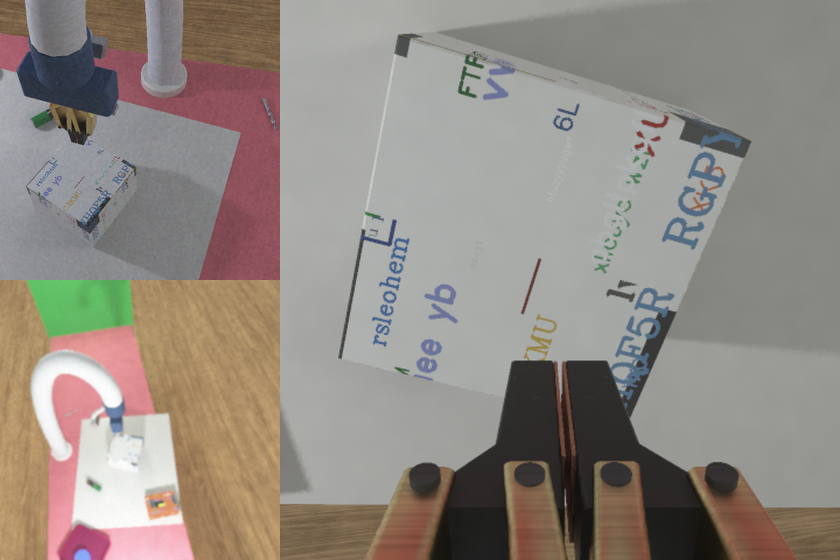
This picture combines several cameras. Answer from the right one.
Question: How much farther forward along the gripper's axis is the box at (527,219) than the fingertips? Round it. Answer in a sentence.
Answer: To be level with the box at (527,219), the gripper must still advance 10cm.

